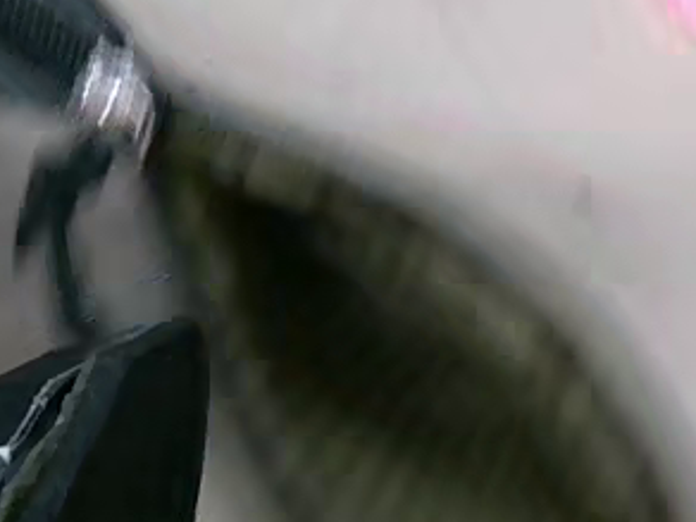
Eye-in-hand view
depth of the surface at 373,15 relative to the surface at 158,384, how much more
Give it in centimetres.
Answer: Something like 27 cm.
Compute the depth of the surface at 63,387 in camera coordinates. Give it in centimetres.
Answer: The depth is 8 cm.
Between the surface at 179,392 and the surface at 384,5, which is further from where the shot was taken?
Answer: The surface at 384,5.
